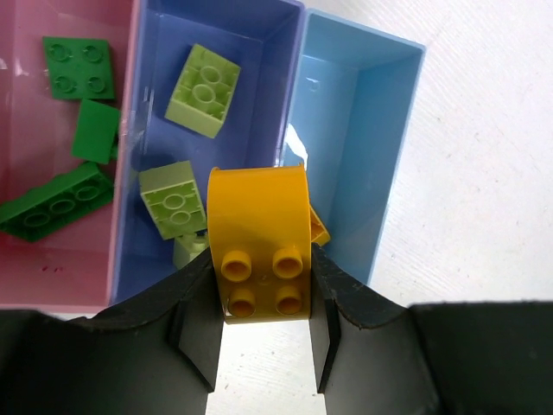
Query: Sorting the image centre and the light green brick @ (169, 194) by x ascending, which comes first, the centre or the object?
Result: the object
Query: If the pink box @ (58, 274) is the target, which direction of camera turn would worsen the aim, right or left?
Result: right
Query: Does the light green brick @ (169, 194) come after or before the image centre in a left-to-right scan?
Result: before
